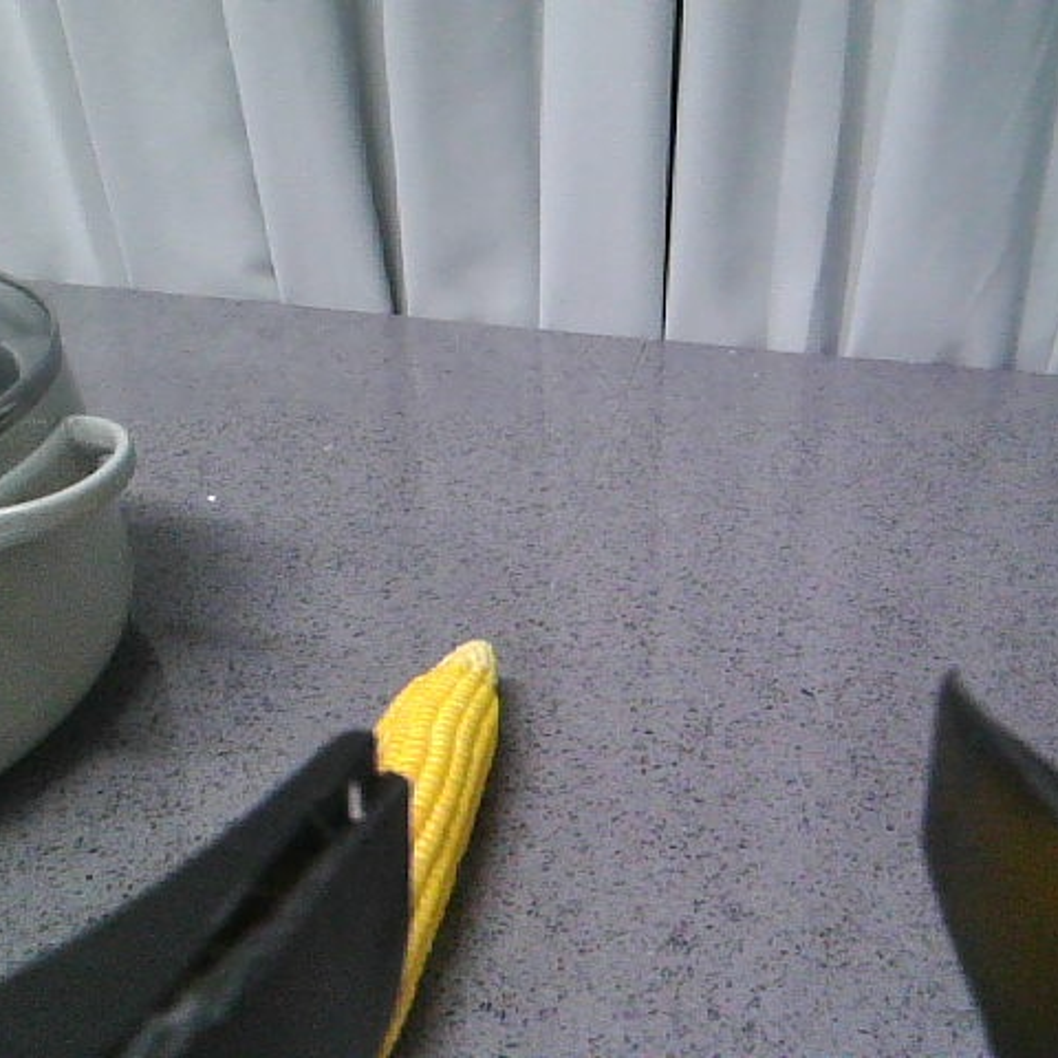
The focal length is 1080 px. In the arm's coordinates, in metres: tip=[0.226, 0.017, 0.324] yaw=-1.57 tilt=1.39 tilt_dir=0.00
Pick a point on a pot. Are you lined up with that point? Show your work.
Pot: pixel (38, 567)
Spot straight below the gripper: below the picture
Gap right in the picture ≈ -0.211 m
Gap up in the picture ≈ 0.227 m
Picture right, in the arm's axes = (cos(yaw), sin(yaw)) = (cos(-1.57), sin(-1.57)) = (0.001, -1.000)
Picture up, in the arm's axes = (-sin(yaw), cos(yaw)) = (1.000, 0.001)
Move = gap right × picture right + gap up × picture up = -0.211 × (0.001, -1.000) + 0.227 × (1.000, 0.001) = (0.227, 0.211) m
Target = tip + move = (0.226, 0.017) + (0.227, 0.211) = (0.453, 0.228) m
Length of the move = √(0.227² + 0.211²) = 0.310 m
Lined up (within 0.02 m)? 0.310 ≥ 0.02, so no
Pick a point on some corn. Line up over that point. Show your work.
Corn: pixel (435, 737)
Spot straight below the gripper: below the picture
Gap right in the picture ≈ -0.075 m
Gap up in the picture ≈ 0.194 m
Picture right, in the arm's axes = (cos(yaw), sin(yaw)) = (cos(-1.57), sin(-1.57)) = (0.001, -1.000)
Picture up, in the arm's axes = (-sin(yaw), cos(yaw)) = (1.000, 0.001)
Move = gap right × picture right + gap up × picture up = -0.075 × (0.001, -1.000) + 0.194 × (1.000, 0.001) = (0.194, 0.075) m
Target = tip + move = (0.226, 0.017) + (0.194, 0.075) = (0.420, 0.092) m
Length of the move = √(0.194² + 0.075²) = 0.208 m
Lined up before moving (within 0.02 m)? 0.208 ≥ 0.02, so no
